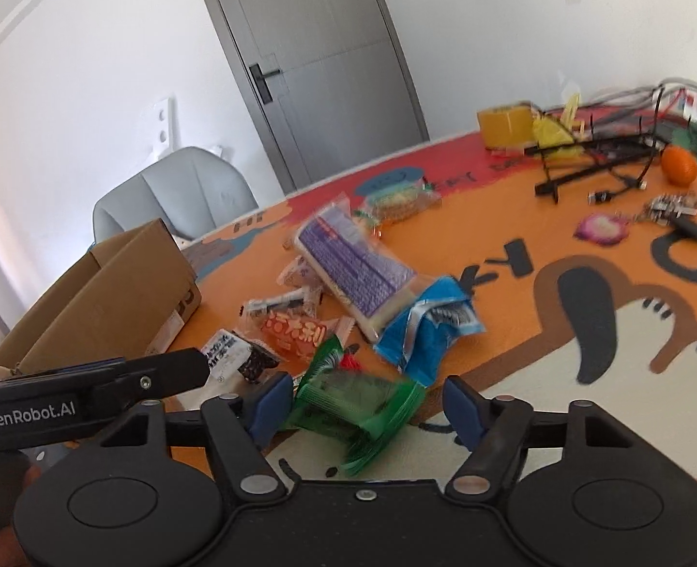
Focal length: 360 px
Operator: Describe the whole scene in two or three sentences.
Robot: A black gripper reaches over a table with a colourful cartoon-style surface, where several wrapped snack packets lie in a group. A cardboard box sits on the left, and cables and other small items are at the far right. Behind the table are a chair, white walls and a closed grey door.
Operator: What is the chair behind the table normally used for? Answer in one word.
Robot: Sitting
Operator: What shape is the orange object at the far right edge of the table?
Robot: Round, like a ball
Operator: Compare the depth of the green packet at (356, 405) and the point at (436, 60); which is closer to the camera? Tell me briefly.
Robot: Going with the green packet at (356, 405).
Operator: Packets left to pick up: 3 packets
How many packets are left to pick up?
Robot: 3 packets
